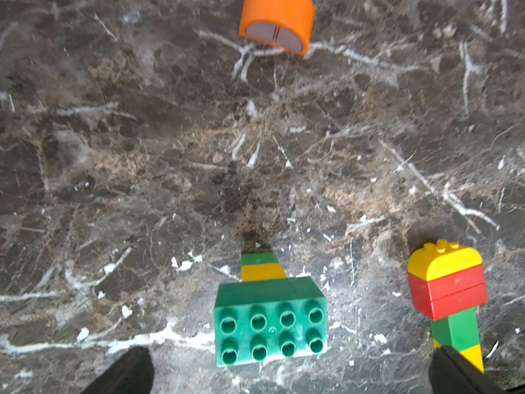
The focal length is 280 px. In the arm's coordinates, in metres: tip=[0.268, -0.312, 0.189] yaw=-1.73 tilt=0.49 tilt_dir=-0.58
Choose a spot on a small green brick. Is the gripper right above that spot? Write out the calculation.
Small green brick: at (252, 259)
Going straight down, the gripper lands at: (263, 294)
Offset right in the image ≈ 0.001 m
Offset up in the image ≈ 0.000 m
Image right, in the arm's axes = (cos(yaw), sin(yaw)) = (cos(-1.73), sin(-1.73)) = (-0.159, -0.987)
Image up, in the arm's axes = (-sin(yaw), cos(yaw)) = (0.987, -0.159)
Move = offset right × image right + offset up × image up = 0.001 × (-0.159, -0.987) + 0.000 × (0.987, -0.159) = (0.000, -0.001) m
Goal = tip + move = (0.268, -0.312) + (0.000, -0.001) = (0.268, -0.313) m
Length of the move = √(0.000² + (-0.001)²) = 0.001 m
Lined up (within 0.02 m)? 0.001 < 0.02, so yes
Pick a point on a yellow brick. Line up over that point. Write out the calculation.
Yellow brick: at (274, 269)
Going straight down, the gripper lands at: (263, 294)
Offset right in the image ≈ 0.015 m
Offset up in the image ≈ -0.001 m
Image right, in the arm's axes = (cos(yaw), sin(yaw)) = (cos(-1.73), sin(-1.73)) = (-0.159, -0.987)
Image up, in the arm's axes = (-sin(yaw), cos(yaw)) = (0.987, -0.159)
Move = offset right × image right + offset up × image up = 0.015 × (-0.159, -0.987) + (-0.001) × (0.987, -0.159) = (-0.003, -0.015) m
Goal = tip + move = (0.268, -0.312) + (-0.003, -0.015) = (0.265, -0.327) m
Length of the move = √((-0.003)² + (-0.015)²) = 0.015 m
Already lined up (within 0.02 m)? 0.015 < 0.02, so yes
